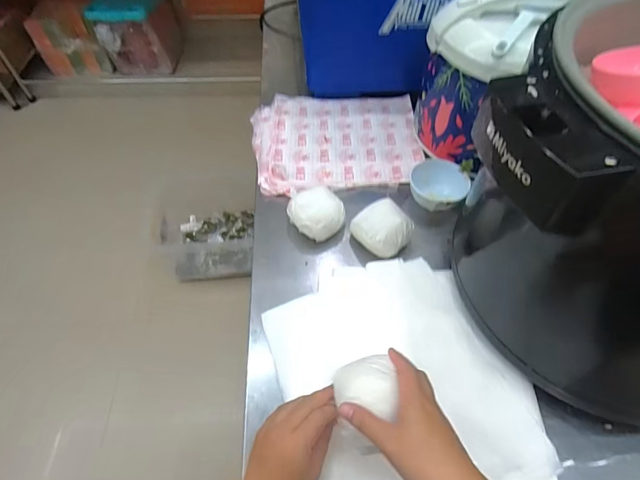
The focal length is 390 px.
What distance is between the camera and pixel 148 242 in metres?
1.414

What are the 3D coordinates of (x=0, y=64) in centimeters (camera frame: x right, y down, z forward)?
(-177.2, -97.7, 218.0)

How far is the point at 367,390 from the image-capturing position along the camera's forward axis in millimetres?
374

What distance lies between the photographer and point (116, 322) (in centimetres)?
127.4

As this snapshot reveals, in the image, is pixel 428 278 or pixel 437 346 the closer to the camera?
pixel 437 346

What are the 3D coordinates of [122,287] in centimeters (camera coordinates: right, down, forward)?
(-65.2, 15.6, 129.5)

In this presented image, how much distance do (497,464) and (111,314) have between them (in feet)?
3.937

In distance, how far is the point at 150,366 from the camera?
1.319 m

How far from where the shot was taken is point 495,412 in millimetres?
451

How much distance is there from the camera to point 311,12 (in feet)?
2.407

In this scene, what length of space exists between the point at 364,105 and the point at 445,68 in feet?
0.835

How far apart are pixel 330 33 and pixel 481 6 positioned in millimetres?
290

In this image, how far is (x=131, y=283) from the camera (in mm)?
1320

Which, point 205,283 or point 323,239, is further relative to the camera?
point 205,283

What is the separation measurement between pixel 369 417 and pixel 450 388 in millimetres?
172

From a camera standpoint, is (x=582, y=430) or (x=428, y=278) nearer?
(x=582, y=430)

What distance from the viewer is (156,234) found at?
1438 mm

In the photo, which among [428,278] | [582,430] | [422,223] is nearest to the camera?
[582,430]

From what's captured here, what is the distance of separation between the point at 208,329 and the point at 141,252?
36.4cm

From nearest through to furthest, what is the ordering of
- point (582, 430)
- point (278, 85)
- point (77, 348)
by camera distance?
1. point (582, 430)
2. point (278, 85)
3. point (77, 348)

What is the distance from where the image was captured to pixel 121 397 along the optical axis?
127.0 cm

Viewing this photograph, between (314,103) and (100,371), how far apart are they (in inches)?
42.48

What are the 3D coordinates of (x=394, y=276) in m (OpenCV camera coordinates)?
(0.107, 0.052, 0.558)
